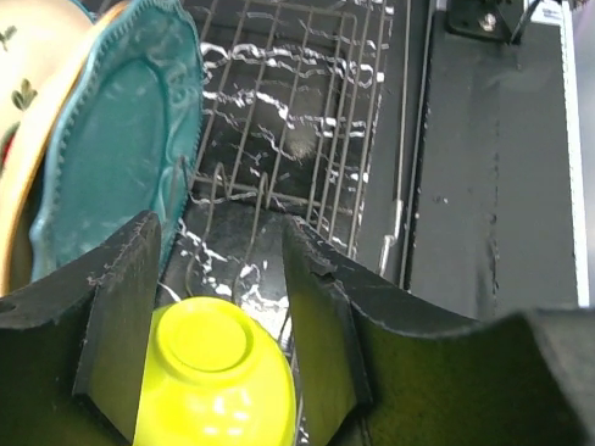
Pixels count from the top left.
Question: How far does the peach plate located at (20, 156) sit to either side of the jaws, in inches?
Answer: left by 3.0 in

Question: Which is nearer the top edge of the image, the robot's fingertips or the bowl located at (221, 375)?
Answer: the robot's fingertips

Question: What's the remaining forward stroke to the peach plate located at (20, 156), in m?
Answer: around 0.035 m

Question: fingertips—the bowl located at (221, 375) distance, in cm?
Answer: around 10.4 cm

